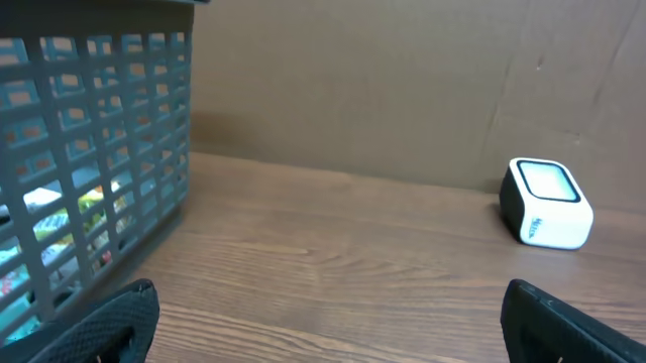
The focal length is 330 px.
The gripper's remaining advance to be level with the basket seen at [111, 131] is 19.2 cm.
Measured left/right from the fingertips, the basket seen at [111, 131] sits 17.8 cm to the left.
